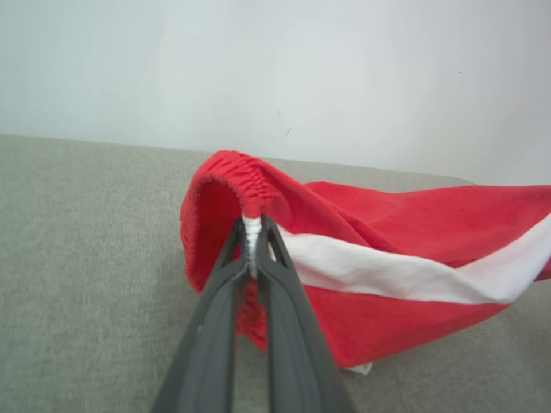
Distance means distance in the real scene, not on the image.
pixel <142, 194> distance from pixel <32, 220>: 8 cm
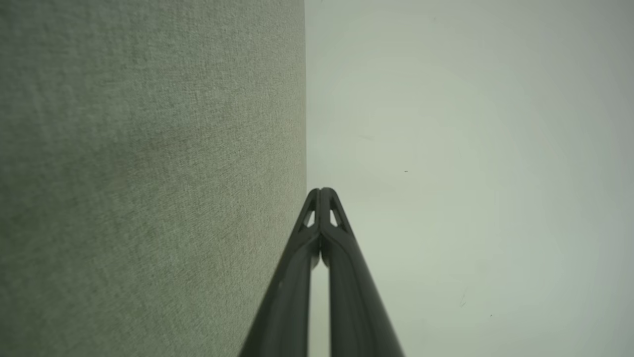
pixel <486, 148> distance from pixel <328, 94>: 21 cm
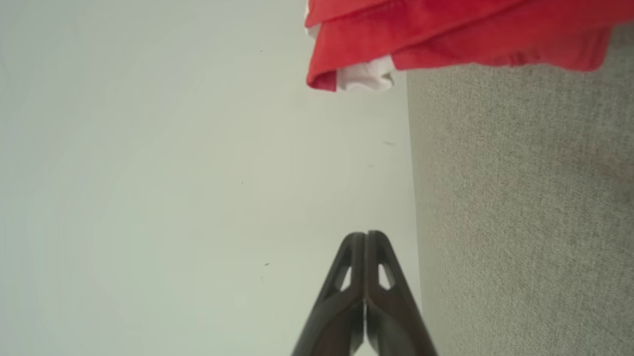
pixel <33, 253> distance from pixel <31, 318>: 13 cm
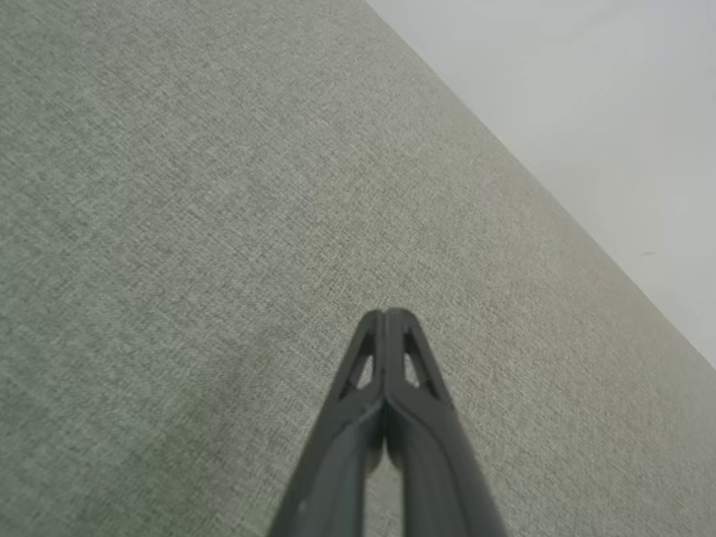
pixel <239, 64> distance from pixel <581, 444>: 22 cm
